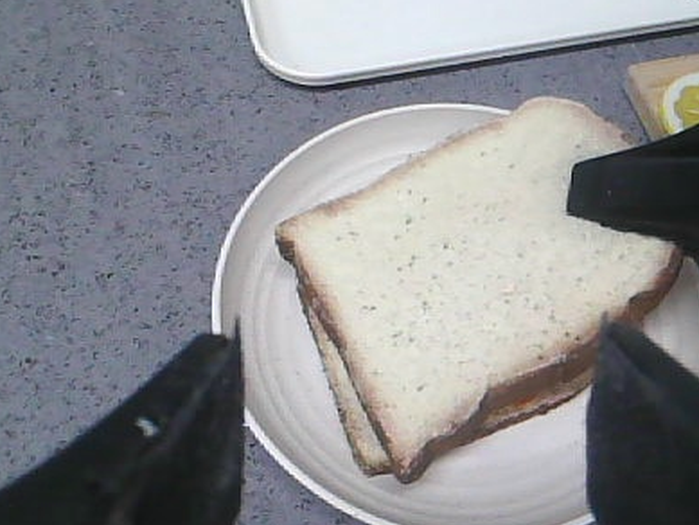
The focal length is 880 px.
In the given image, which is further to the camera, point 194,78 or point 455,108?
point 194,78

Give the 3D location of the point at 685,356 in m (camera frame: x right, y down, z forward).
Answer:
(0.132, 0.037, 0.343)

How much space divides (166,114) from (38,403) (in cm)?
15.1

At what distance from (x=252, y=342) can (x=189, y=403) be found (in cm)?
26.4

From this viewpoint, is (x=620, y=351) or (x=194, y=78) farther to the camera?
(x=194, y=78)

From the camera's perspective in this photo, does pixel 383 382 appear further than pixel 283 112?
No

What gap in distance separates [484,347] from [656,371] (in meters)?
0.213

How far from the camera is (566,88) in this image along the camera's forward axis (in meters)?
0.444

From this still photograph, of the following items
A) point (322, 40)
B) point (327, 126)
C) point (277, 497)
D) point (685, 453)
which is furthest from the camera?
point (322, 40)

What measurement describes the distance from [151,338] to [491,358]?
0.144 metres

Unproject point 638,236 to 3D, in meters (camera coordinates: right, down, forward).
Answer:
(0.107, -0.009, 0.319)

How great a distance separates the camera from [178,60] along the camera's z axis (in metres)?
0.454

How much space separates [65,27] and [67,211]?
11.9 centimetres

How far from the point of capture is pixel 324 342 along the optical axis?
349mm

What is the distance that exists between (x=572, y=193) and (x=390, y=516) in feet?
0.437

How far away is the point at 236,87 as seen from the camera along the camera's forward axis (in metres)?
0.445

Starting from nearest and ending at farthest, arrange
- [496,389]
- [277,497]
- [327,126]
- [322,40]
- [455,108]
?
[496,389] < [277,497] < [455,108] < [327,126] < [322,40]

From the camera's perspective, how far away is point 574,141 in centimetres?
34.5

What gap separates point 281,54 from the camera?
17.83 inches

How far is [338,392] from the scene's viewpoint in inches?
13.38

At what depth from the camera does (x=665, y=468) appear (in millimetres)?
92

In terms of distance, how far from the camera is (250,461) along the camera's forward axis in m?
0.343

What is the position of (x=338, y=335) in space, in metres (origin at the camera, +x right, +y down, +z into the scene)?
(-0.004, 0.027, 0.330)
